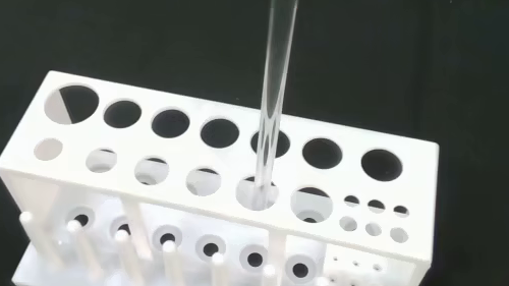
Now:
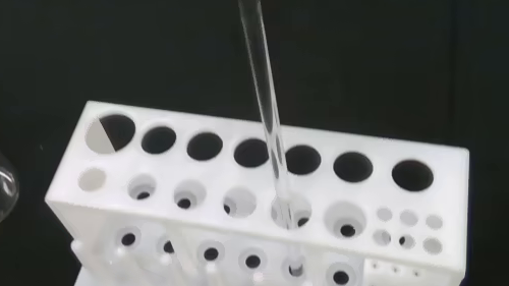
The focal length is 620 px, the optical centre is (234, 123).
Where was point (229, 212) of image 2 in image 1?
[192, 190]
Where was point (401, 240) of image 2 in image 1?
[367, 228]
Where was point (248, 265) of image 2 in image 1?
[206, 253]
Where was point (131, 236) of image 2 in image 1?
[84, 217]
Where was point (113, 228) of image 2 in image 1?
[65, 207]
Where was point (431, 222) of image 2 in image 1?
[398, 211]
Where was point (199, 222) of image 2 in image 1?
[160, 198]
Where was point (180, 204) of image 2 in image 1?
[141, 180]
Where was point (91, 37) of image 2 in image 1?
[54, 12]
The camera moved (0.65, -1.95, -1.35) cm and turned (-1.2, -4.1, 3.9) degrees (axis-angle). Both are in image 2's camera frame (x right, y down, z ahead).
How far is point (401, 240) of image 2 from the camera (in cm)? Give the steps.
In image 1: (367, 228)
Lens distortion: small
Without the rotation = (367, 228) rotated by (1.2, 4.1, -3.9) degrees = (420, 206)
Shift in y = 206 − 240 = -34 px
Pixels from centre = 206 − 123 = 83 px
Depth = (focal length × move down − pixels from centre × move ahead) ÷ shift = (620 × (-1.95) − 83 × (-1.35)) ÷ (-34) = (-1209 − (-112.05)) ÷ (-34) = -1096.95 ÷ (-34) = 32.3 cm
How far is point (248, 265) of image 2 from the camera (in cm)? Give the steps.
In image 1: (206, 253)
Lens distortion: small
Without the rotation = (206, 253) rotated by (1.2, 4.1, -3.9) degrees = (259, 240)
Shift in y = 240 − 265 = -25 px
Pixels from centre = 240 − 123 = 117 px
Depth = (focal length × move down − pixels from centre × move ahead) ÷ shift = (620 × (-1.95) − 117 × (-1.35)) ÷ (-25) = (-1209 − (-157.95)) ÷ (-25) = -1051.05 ÷ (-25) = 42.0 cm
